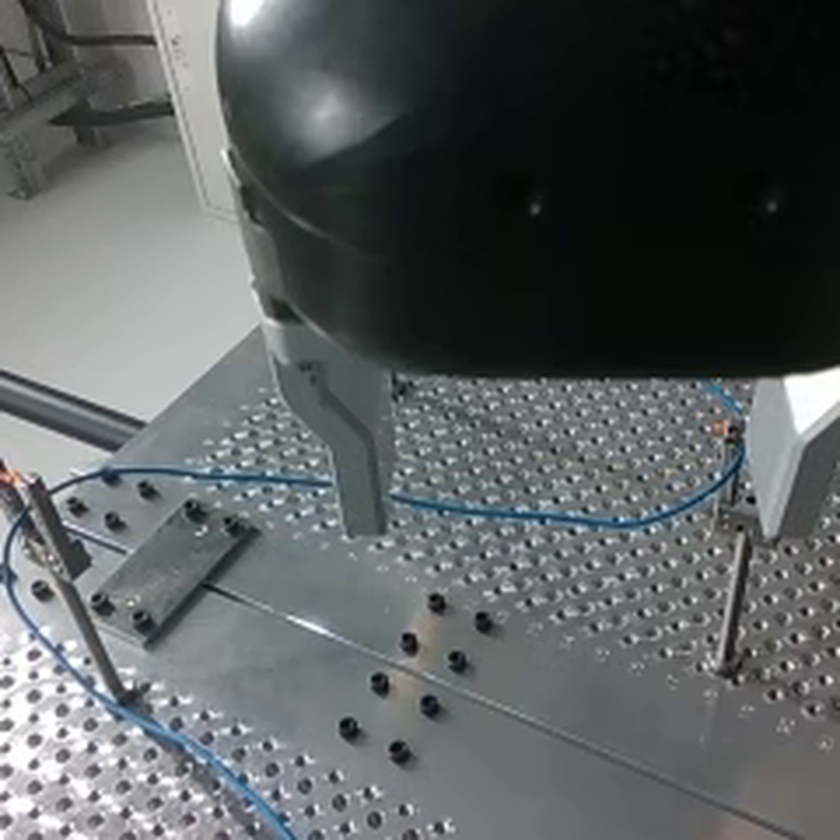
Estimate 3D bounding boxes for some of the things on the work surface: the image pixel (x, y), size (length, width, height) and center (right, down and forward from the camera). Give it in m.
- metal post: [729, 656], [0.018, 0.010, 0.093], [0.160, 0.095, 0.525] m

